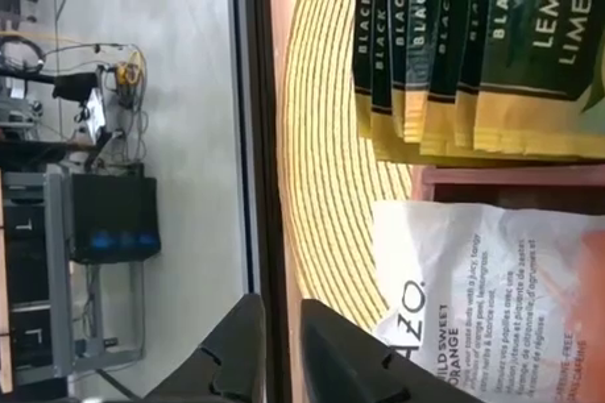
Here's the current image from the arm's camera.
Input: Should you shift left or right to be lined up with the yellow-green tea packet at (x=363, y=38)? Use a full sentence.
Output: In the photo, the yellow-green tea packet at (x=363, y=38) is found to the right of the gripper.
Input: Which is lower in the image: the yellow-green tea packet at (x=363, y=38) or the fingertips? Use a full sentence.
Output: In the image, the fingertips appear lower than the yellow-green tea packet at (x=363, y=38).
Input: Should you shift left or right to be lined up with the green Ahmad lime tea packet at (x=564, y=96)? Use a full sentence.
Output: In the photo, the green Ahmad lime tea packet at (x=564, y=96) is found to the right of the gripper.
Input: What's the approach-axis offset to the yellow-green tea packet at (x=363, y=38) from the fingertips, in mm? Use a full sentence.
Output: The remaining forward travel before the fingers are even with the yellow-green tea packet at (x=363, y=38) is 16 millimeters.
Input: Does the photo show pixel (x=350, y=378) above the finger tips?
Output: No.
